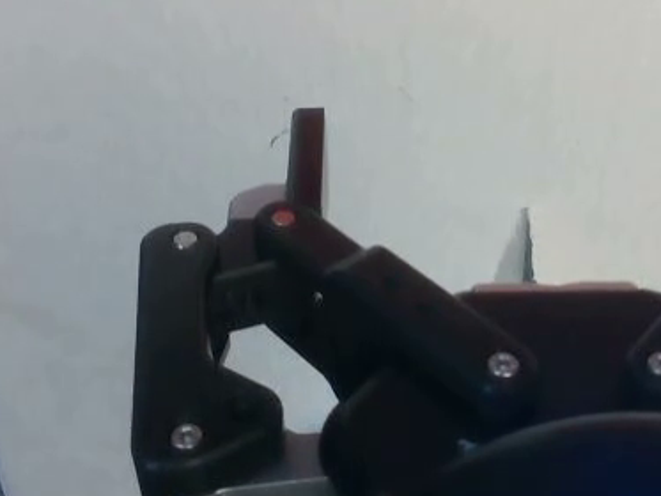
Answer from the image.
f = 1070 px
Comparing the spot at (396, 34) with the spot at (11, 266), the object at greater depth is the spot at (11, 266).
As far as I can tell, the spot at (507, 155) is 24.8 inches from the camera.
The spot at (277, 149) lies at roughly 25.0 inches from the camera.
As the crow flies, the spot at (456, 89) to the spot at (495, 254) is 4.6 inches.
